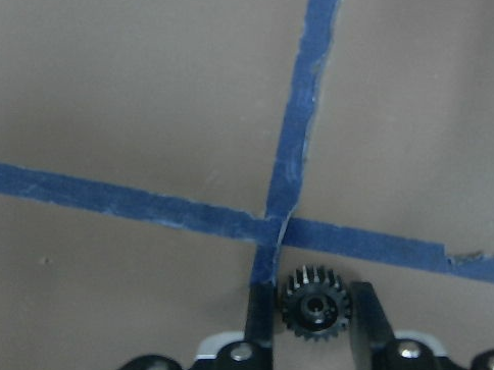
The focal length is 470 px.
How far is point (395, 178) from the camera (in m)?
0.149
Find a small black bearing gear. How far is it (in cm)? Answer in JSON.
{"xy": [315, 305], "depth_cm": 14.7}
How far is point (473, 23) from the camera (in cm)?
14.1
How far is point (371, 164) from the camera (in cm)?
14.8
